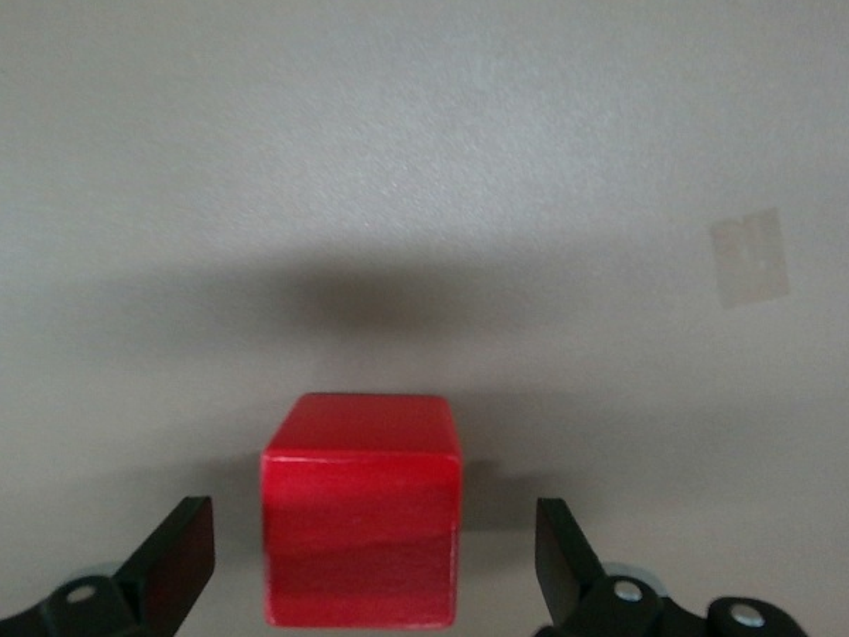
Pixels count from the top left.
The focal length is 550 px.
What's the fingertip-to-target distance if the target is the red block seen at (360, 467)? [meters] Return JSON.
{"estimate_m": 0.041}
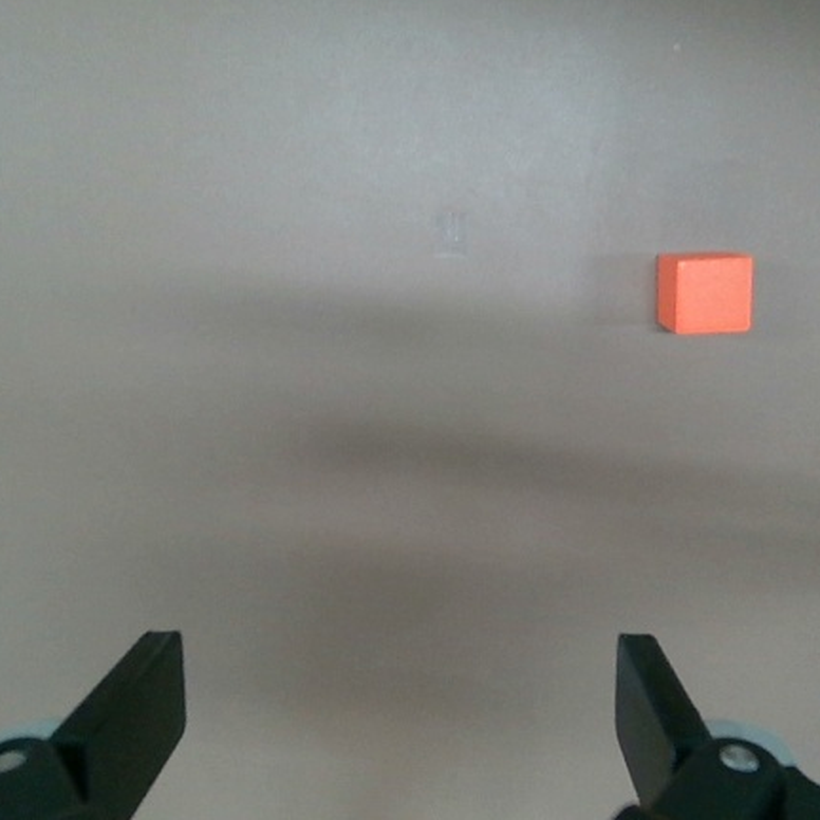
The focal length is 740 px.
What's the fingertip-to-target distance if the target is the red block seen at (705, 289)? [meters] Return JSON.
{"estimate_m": 0.385}
